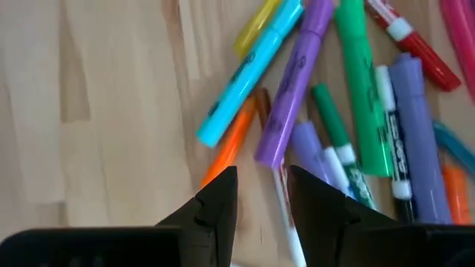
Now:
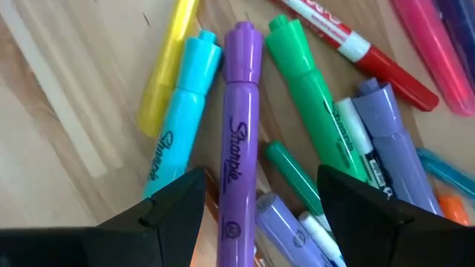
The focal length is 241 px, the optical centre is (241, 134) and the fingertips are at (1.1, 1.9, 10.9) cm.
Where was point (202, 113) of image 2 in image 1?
[277, 49]
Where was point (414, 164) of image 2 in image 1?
[426, 126]
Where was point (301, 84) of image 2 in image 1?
[351, 44]
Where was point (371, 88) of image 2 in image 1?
[404, 58]
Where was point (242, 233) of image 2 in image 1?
[281, 129]
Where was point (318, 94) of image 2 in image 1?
[361, 53]
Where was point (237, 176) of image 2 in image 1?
[290, 89]
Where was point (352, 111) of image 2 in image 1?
[385, 75]
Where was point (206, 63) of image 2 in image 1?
[291, 14]
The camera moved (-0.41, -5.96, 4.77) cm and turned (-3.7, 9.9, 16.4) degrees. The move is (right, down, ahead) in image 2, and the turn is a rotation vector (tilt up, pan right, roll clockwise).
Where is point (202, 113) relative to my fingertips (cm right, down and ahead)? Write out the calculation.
Match in image 1: (277, 49)
Lens distortion: small
Corrected for the turn = (277, 49) rotated by (3.7, -9.9, -16.4) degrees = (208, 30)
Shift in y = 30 - 113 = -83 px
Pixels from centre = 30 - 134 = -104 px
Depth = (focal length * move down - pixels from centre * move ahead) / shift = (241 * (-5.96) - (-104) * 4.77) / (-83) = (-1436.36 - (-496.08)) / (-83) = -940.28 / (-83) = 11.3 cm
Right of the camera = (x - centre x) * depth / focal length = (202 - 241) * 11.3 / 241 = -1.8 cm
Down from the camera = (y - centre y) * depth / focal length = (113 - 134) * 11.3 / 241 = -1.0 cm
Offset = (right, down, depth) - fingertips = (-1.8, -1.0, 11.3) - (1.1, 1.9, 10.9) = (-2.9, -2.9, 0.4) cm
If I closed now, would that point be between the fingertips? no
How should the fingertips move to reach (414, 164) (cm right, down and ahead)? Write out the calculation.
Match in image 1: (426, 126)
Lens distortion: small
Corrected for the turn = (426, 126) rotated by (3.7, -9.9, -16.4) degrees = (358, 71)
Shift in y = 71 - 164 = -93 px
Pixels from centre = 71 - 134 = -63 px
Depth = (focal length * move down - pixels from centre * move ahead) / shift = (241 * (-5.96) - (-63) * 4.77) / (-93) = (-1436.36 - (-300.51)) / (-93) = -1135.85 / (-93) = 12.2 cm
Right of the camera = (x - centre x) * depth / focal length = (414 - 241) * 12.2 / 241 = 8.8 cm
Down from the camera = (y - centre y) * depth / focal length = (164 - 134) * 12.2 / 241 = 1.5 cm
Offset = (right, down, depth) - fingertips = (8.8, 1.5, 12.2) - (1.1, 1.9, 10.9) = (7.7, -0.4, 1.3) cm
If I closed now, would that point be between the fingertips? no
